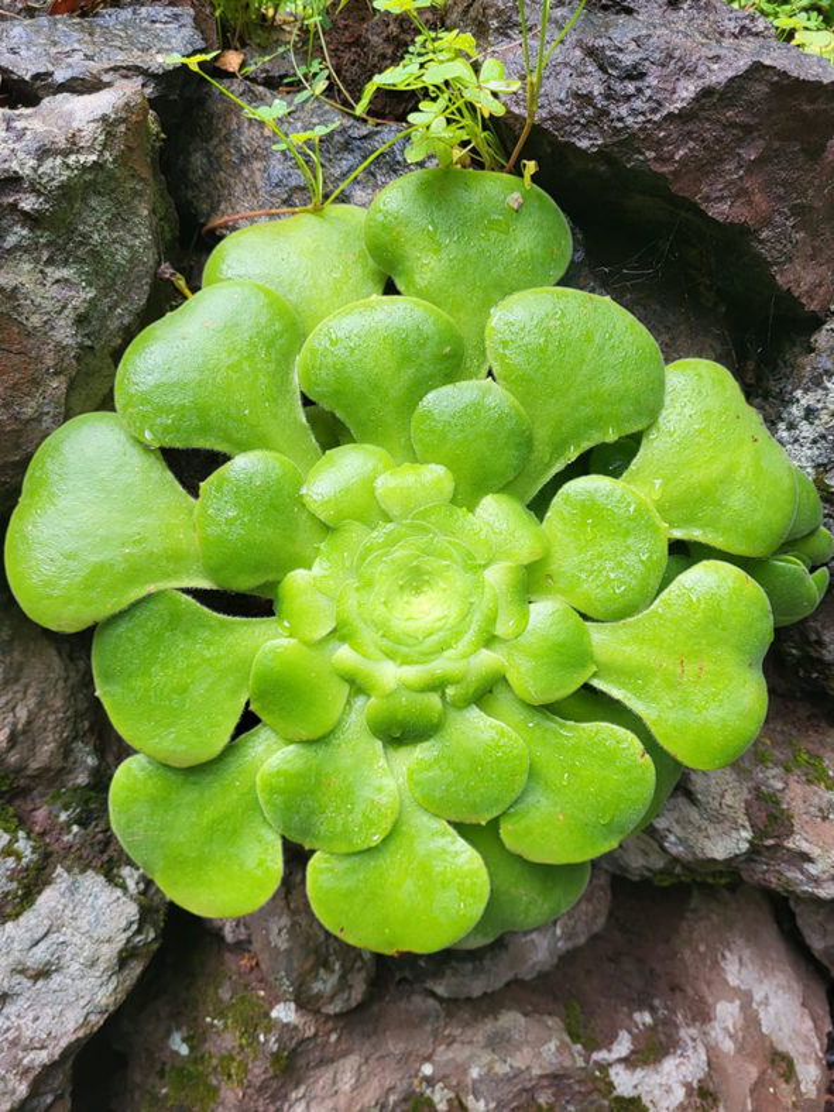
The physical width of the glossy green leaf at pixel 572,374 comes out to 2.5 in.
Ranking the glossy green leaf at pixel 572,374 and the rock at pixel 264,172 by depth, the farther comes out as the rock.
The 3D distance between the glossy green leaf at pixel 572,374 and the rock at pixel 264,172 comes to 7.6 in.
